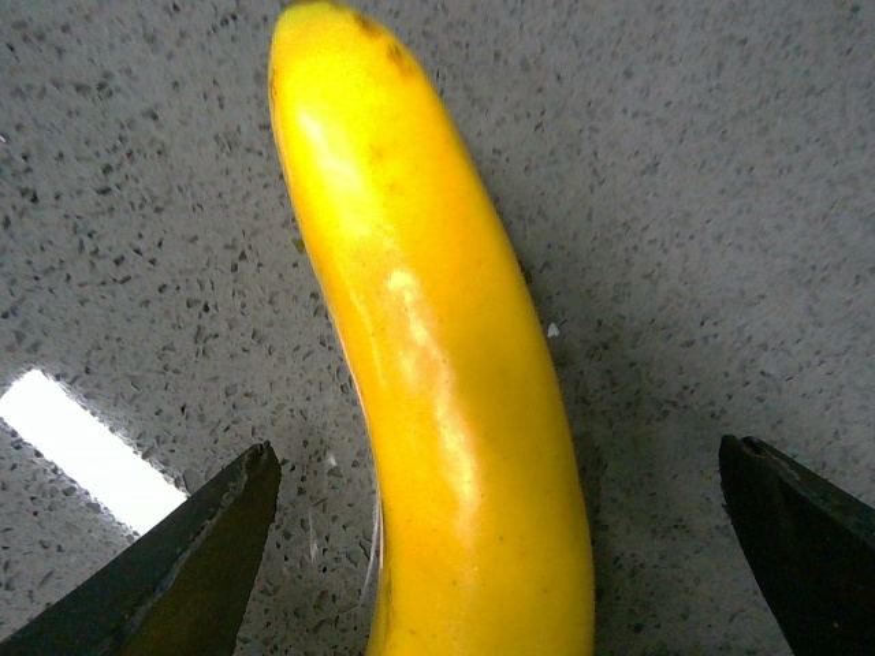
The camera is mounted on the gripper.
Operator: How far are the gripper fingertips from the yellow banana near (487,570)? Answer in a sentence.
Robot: The yellow banana near (487,570) sits 0.9 in from the gripper's fingertips.
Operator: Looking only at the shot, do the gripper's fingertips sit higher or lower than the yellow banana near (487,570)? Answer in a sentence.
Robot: The gripper's fingertips are higher in the shot.
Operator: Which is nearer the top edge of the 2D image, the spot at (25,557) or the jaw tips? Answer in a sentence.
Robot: The jaw tips are nearer the top of the 2D image than the spot at (25,557).
